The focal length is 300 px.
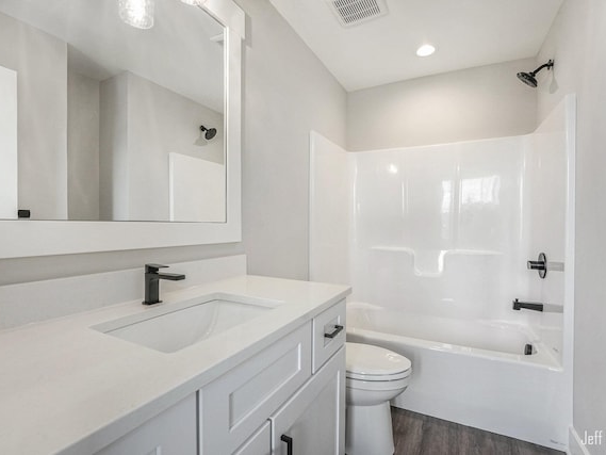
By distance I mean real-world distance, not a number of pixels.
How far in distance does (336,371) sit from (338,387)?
84 millimetres

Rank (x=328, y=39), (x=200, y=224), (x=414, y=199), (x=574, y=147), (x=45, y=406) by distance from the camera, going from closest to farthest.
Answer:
(x=45, y=406) < (x=200, y=224) < (x=574, y=147) < (x=328, y=39) < (x=414, y=199)

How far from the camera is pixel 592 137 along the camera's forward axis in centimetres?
130

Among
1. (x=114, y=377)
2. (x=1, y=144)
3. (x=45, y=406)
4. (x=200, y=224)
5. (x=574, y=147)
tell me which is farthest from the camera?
(x=574, y=147)

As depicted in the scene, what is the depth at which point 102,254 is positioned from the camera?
3.14 ft

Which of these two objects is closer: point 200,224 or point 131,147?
point 131,147

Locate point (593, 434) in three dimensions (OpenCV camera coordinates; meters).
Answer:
(1.26, 0.89, 1.27)

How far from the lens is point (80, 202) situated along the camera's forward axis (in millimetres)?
893

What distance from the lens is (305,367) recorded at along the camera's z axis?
921mm

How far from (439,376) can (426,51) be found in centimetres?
225

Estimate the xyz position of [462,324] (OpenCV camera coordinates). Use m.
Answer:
(1.30, 0.79, 2.42)

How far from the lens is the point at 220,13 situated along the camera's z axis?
1.37 m

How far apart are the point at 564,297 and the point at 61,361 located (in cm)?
211

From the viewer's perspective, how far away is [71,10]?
89 centimetres

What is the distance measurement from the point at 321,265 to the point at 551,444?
1.64 meters

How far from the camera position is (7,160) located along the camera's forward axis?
757mm

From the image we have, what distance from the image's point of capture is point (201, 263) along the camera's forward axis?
126 cm

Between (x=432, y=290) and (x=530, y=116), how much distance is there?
156 cm

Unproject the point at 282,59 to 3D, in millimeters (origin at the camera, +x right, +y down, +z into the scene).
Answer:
(-121, -1035, 1869)

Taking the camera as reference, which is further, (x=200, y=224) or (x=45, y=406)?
(x=200, y=224)

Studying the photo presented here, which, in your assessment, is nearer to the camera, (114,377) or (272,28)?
(114,377)

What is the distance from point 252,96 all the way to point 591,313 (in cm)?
189

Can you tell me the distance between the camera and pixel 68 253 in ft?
2.82
